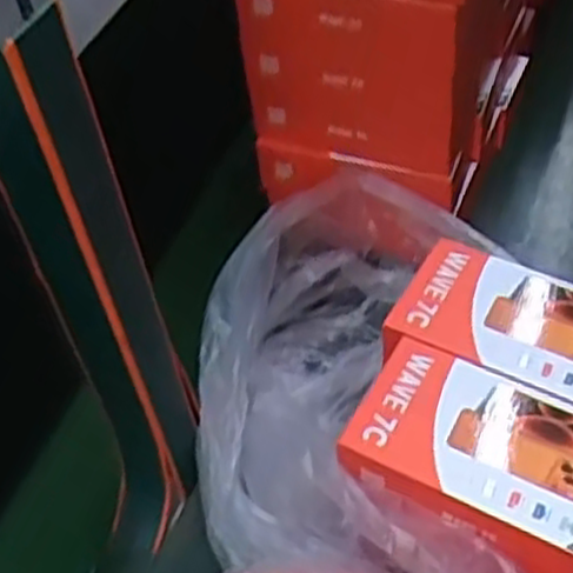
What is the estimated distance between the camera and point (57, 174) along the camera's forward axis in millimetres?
490

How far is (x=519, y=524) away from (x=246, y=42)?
0.480 m

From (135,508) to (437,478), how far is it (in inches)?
10.81

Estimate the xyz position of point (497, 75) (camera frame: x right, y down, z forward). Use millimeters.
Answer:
(229, -229, 1007)

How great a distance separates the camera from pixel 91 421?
0.675 meters

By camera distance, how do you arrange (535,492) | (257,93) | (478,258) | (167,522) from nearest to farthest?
(535,492) < (478,258) < (167,522) < (257,93)

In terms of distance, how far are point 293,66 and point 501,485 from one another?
42.9 cm

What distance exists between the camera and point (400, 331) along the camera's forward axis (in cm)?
62.7

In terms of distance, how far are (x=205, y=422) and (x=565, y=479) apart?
262 mm

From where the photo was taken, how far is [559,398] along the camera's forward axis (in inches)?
22.71

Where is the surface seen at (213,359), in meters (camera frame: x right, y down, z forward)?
(-0.052, 0.053, 0.681)

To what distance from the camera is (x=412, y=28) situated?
71.6cm

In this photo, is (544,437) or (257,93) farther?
(257,93)

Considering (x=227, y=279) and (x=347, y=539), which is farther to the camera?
(x=227, y=279)

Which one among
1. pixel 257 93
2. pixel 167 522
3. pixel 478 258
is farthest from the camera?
pixel 257 93

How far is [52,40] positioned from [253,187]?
0.453m

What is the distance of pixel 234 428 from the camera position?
647 millimetres

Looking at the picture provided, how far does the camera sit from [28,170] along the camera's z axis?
1.613 feet

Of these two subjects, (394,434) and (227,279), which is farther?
(227,279)

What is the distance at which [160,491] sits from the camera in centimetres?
72.3

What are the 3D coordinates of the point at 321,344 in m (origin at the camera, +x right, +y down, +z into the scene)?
(0.031, 0.051, 0.827)

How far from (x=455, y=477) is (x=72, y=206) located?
0.874 ft

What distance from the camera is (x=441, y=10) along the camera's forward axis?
686 millimetres
